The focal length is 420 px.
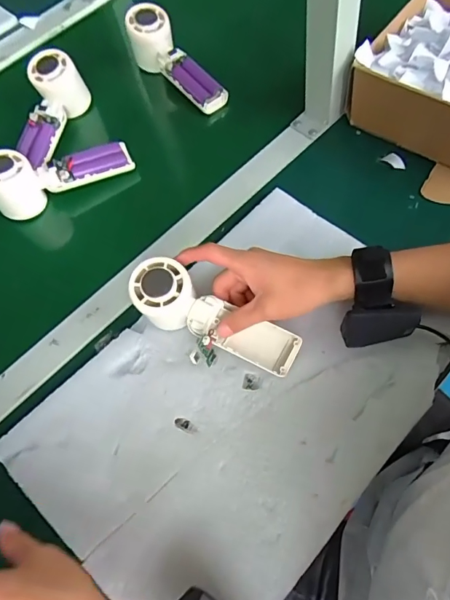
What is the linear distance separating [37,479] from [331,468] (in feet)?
0.86

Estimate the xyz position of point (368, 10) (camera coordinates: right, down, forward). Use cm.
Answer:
(24.8, -48.0, 77.7)

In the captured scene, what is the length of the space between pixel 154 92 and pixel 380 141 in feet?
1.51

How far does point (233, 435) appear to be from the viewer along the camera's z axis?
37.7 cm

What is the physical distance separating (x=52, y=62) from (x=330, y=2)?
1.126ft

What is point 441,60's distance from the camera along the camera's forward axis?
482mm

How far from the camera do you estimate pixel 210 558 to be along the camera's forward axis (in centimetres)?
32.8

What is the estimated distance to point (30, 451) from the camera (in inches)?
15.51

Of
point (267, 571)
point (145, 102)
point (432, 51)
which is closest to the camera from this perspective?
point (267, 571)

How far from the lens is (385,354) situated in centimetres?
38.7

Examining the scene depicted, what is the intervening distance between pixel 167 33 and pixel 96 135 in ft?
0.53

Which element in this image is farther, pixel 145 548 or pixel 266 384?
pixel 266 384

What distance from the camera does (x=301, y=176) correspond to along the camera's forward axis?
0.52 metres

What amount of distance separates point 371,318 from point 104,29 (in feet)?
2.20

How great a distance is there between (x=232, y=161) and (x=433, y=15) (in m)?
0.45

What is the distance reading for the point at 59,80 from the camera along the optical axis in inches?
23.59

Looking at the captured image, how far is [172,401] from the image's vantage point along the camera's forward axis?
1.327ft

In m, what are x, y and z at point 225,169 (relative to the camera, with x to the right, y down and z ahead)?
(0.007, -0.263, 0.946)

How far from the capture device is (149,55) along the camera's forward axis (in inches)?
24.94

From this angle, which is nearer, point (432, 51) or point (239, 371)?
point (239, 371)

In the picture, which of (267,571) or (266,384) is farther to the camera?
(266,384)

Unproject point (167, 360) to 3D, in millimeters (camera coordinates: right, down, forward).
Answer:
(-56, 64, 426)

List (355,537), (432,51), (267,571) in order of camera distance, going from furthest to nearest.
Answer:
1. (432,51)
2. (355,537)
3. (267,571)
